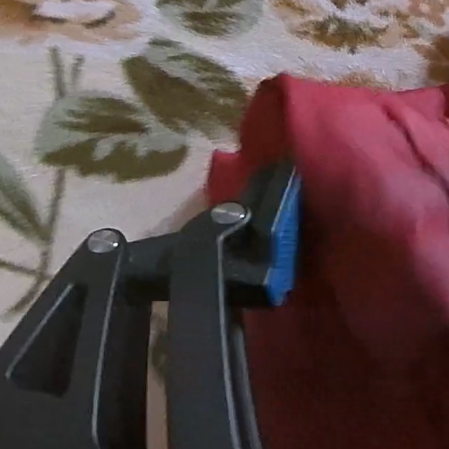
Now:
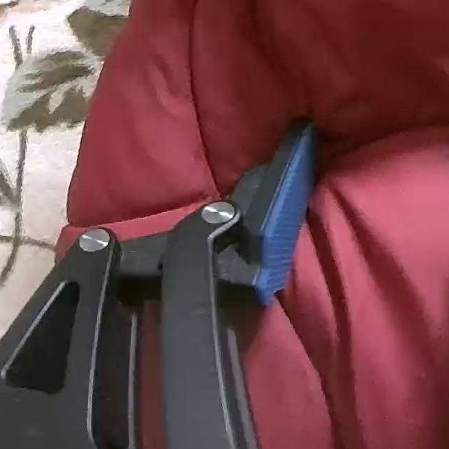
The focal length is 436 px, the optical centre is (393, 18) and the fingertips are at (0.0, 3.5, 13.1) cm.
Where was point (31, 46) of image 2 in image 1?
[77, 80]
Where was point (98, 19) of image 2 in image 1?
[158, 76]
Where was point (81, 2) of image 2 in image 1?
[140, 50]
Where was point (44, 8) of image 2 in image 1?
[96, 41]
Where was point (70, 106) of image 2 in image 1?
[120, 161]
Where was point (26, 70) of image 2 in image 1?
[69, 104]
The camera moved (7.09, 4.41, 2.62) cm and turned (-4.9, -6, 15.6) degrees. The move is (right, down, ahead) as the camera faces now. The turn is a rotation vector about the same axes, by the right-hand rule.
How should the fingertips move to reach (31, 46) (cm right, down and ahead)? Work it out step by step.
In image 1: (77, 80)
Lens distortion: too large to triangulate
Depth ≈ 19.2 cm
Right of the camera ≈ -21.5 cm
Down from the camera ≈ 1.7 cm
From the fingertips = (right, down, depth) - fingertips = (-21.5, 1.7, 19.2) - (0.0, 3.5, 13.1) = (-21.5, -1.8, 6.1) cm
Between the fingers? no
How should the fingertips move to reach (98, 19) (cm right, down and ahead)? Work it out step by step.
In image 1: (158, 76)
Lens distortion: too large to triangulate
Depth ≈ 20.9 cm
Right of the camera ≈ -17.0 cm
Down from the camera ≈ 0.0 cm
From the fingertips = (right, down, depth) - fingertips = (-17.0, 0.0, 20.9) - (0.0, 3.5, 13.1) = (-17.0, -3.5, 7.8) cm
Between the fingers? no
